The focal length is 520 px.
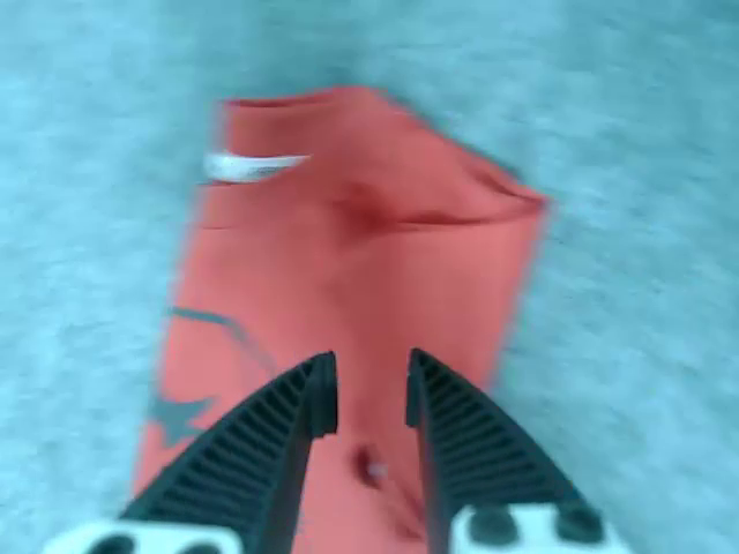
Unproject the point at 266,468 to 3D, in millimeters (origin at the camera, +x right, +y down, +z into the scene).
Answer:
(-16, 34, 93)

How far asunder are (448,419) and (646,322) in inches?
4.68

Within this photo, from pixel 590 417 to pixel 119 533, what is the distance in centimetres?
17.6

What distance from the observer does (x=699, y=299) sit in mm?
182

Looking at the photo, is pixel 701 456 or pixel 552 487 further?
pixel 701 456

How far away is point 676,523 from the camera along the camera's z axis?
212 mm

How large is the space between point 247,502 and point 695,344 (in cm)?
17.1

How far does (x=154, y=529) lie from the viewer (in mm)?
73

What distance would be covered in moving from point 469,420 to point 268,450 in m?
0.038

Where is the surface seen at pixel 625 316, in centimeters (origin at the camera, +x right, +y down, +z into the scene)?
(9.3, 1.6, 18.6)

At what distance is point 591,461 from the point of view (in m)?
0.206

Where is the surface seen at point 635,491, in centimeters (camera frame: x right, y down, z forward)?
(10.9, 8.7, 20.9)

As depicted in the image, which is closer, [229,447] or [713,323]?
[229,447]

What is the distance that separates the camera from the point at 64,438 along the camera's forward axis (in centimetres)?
22.9

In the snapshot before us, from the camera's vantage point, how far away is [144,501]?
82 mm

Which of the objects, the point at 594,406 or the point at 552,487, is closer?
the point at 552,487

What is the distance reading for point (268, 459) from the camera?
0.309 feet

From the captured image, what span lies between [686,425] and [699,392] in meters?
0.014

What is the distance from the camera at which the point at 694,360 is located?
0.189 meters

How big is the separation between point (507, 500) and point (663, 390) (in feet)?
0.471

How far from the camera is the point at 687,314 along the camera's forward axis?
18.4 centimetres
